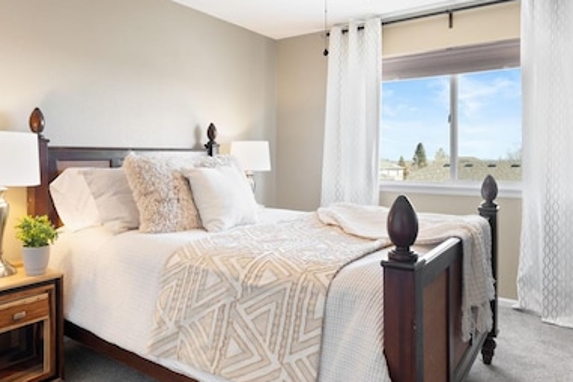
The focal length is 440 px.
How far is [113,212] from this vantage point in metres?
2.47

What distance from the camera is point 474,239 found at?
2.25m

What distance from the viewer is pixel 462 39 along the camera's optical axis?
13.1 feet

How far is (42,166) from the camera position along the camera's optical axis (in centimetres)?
256

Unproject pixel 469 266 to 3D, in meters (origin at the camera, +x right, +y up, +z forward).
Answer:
(0.81, -0.34, 2.17)

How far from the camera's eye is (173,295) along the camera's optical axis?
1.92 metres

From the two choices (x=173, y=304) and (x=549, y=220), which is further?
(x=549, y=220)

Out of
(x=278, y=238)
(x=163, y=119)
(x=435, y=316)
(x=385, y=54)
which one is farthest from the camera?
(x=385, y=54)

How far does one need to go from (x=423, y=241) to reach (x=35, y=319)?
1892 millimetres

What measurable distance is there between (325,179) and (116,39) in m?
2.40

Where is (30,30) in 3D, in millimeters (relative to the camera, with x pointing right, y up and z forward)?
(-1603, 1004, 2534)

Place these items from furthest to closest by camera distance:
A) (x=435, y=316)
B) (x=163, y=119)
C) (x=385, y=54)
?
(x=385, y=54) → (x=163, y=119) → (x=435, y=316)

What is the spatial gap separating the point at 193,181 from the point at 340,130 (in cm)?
215

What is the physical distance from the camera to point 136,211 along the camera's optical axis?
253 cm

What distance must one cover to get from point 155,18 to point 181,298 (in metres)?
2.47

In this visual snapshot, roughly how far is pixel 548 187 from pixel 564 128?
448 mm

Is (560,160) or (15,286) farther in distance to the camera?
(560,160)

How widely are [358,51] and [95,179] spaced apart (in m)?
2.86

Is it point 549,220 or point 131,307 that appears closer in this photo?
point 131,307

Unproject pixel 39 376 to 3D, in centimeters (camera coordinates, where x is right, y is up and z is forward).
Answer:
(-125, -94, 216)

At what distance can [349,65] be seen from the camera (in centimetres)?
433

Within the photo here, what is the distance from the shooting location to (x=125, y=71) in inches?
126

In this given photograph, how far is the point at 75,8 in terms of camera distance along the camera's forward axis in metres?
2.80
